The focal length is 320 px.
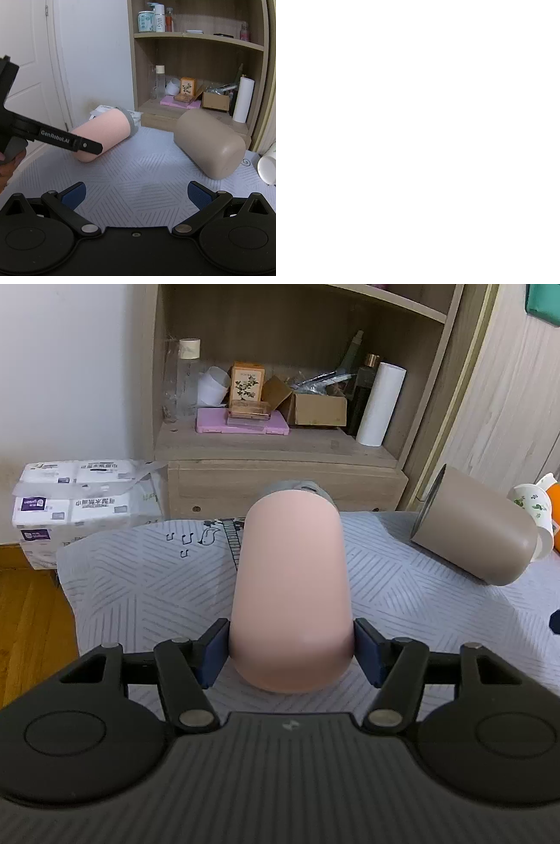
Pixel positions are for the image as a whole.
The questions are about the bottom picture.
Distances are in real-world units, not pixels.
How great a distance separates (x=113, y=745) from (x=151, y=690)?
0.361 feet

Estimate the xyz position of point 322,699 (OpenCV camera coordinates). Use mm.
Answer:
(23, 75, 165)

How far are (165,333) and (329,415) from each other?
0.365 metres

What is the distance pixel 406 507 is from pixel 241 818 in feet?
2.189

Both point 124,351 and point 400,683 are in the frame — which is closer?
point 400,683

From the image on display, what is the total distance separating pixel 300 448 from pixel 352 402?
18.3 centimetres

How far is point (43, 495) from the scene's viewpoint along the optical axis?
542 millimetres

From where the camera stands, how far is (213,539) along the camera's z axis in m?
0.235

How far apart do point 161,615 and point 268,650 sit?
0.294 ft

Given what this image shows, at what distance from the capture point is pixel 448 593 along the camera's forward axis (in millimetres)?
240

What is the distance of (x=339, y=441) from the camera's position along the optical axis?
0.607 metres

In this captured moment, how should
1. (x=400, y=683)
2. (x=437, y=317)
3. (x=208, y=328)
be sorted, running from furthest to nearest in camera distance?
(x=208, y=328), (x=437, y=317), (x=400, y=683)

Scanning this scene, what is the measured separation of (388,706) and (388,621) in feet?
0.522

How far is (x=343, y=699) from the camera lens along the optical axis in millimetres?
167

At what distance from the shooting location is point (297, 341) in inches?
24.26

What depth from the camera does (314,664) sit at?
0.416 feet

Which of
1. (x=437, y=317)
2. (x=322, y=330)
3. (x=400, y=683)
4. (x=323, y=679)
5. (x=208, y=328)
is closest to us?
(x=400, y=683)

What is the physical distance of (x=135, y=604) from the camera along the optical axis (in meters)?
0.186

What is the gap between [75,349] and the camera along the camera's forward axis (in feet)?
1.780

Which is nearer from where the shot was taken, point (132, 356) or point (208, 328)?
point (208, 328)

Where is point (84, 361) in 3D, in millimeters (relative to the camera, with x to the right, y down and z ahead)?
(-498, -501, 574)

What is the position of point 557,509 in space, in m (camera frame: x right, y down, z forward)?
(0.384, -0.071, 0.315)
